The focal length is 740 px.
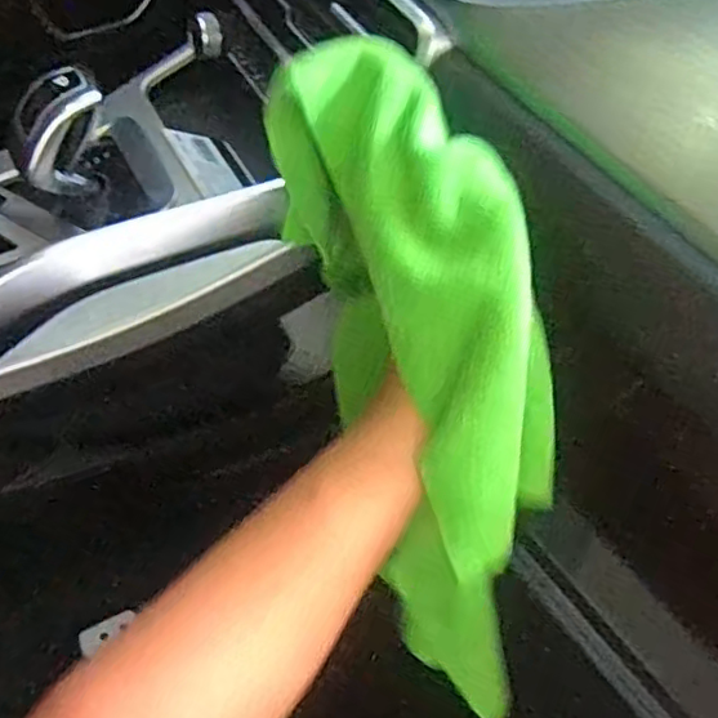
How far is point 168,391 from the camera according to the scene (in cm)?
61.9

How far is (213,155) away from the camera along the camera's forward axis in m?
0.55

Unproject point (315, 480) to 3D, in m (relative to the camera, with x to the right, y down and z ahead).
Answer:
(-0.021, 0.058, 0.356)

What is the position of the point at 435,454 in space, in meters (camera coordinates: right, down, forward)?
(0.034, 0.043, 0.335)

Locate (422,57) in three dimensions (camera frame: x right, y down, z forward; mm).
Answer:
(31, -150, 376)

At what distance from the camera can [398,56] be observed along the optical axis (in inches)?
13.57

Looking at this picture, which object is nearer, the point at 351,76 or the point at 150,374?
the point at 351,76

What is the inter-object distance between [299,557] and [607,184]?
21.5 cm

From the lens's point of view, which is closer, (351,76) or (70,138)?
(351,76)

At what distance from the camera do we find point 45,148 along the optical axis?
46.5 cm

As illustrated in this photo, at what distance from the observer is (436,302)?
1.071 feet

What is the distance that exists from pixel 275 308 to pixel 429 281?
12.82 inches

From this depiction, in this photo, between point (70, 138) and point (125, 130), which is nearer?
point (70, 138)

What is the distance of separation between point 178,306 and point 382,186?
7.83 inches

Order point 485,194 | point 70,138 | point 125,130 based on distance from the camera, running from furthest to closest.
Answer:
point 125,130 → point 70,138 → point 485,194

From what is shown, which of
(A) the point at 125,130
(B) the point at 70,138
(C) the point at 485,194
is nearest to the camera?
(C) the point at 485,194

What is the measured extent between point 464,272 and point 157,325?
24.6 centimetres

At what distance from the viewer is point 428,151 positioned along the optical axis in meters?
0.33

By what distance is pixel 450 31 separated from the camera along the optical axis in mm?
382

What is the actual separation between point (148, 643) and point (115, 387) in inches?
11.77

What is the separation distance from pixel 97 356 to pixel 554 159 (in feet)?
1.00

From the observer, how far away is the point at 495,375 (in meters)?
0.32

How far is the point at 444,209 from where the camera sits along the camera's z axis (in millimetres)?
324
